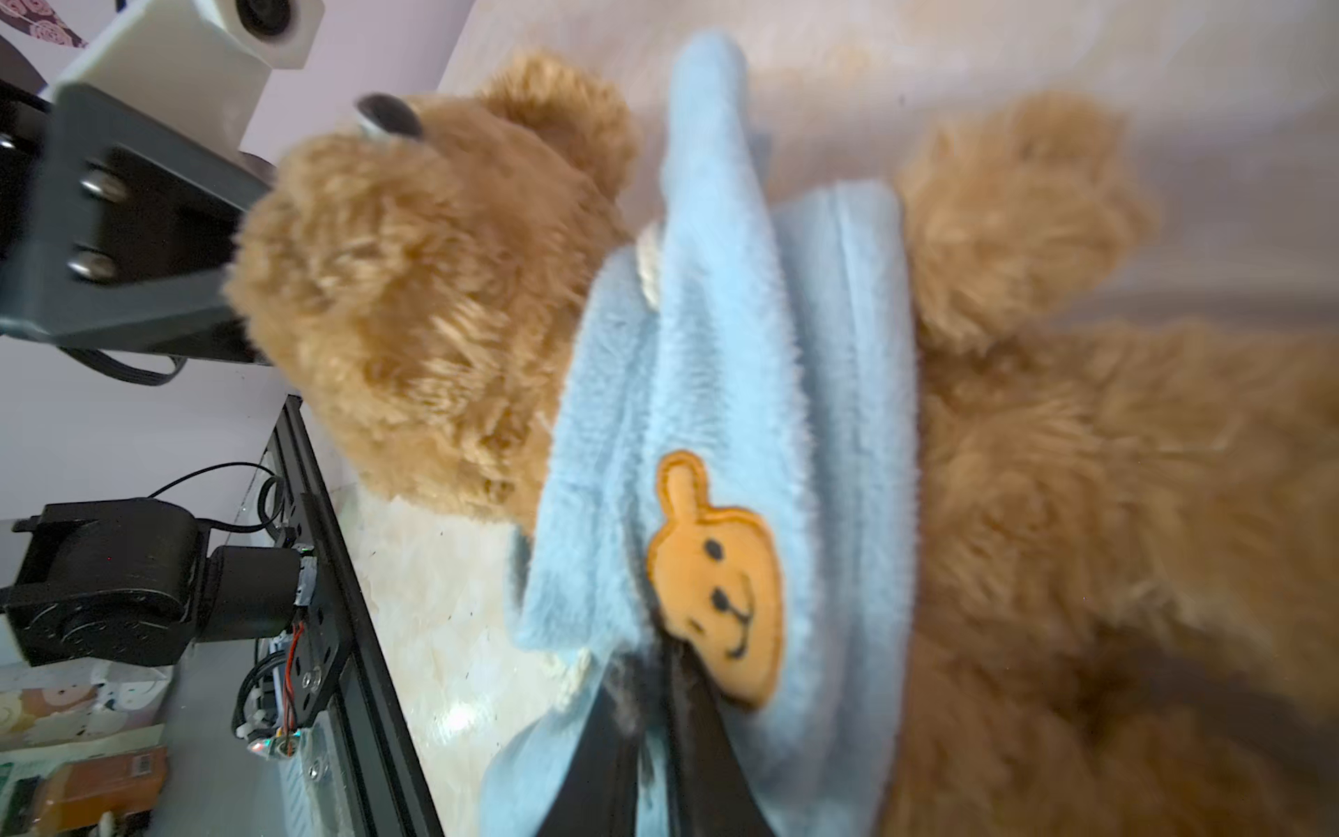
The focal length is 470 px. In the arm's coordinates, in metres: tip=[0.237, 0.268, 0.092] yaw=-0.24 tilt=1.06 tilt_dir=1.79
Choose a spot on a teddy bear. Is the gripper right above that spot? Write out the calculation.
Teddy bear: pixel (1071, 480)
Spot straight below the gripper: (790, 651)
Offset right in the image ≈ 0.074 m
Offset up in the image ≈ 0.025 m
Image right, in the arm's axes = (cos(yaw), sin(yaw)) = (cos(-0.24), sin(-0.24)) = (0.971, -0.238)
Image up, in the arm's axes = (-sin(yaw), cos(yaw)) = (0.238, 0.971)
Move = offset right × image right + offset up × image up = 0.074 × (0.971, -0.238) + 0.025 × (0.238, 0.971) = (0.078, 0.007) m
New position = tip + move = (0.237, 0.268) + (0.078, 0.007) = (0.315, 0.275) m
Length of the move = √(0.078² + 0.007²) = 0.078 m
Lined up (within 0.02 m)? 0.078 ≥ 0.02, so no
